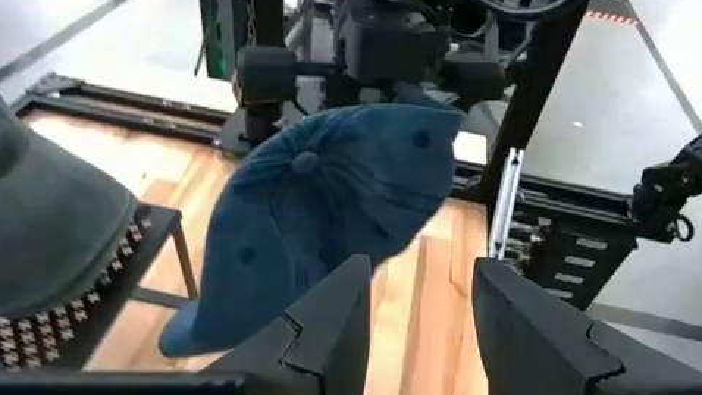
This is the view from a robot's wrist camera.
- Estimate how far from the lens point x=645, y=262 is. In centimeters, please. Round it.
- The camera is 176 centimeters from point x=645, y=262.
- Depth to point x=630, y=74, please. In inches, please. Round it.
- That's 120 inches.
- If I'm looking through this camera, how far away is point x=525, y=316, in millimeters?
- Maybe 74 millimeters.
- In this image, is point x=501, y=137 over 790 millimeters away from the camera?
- No.
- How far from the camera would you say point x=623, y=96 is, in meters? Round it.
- Its depth is about 2.80 meters.
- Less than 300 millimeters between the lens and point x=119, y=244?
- No.
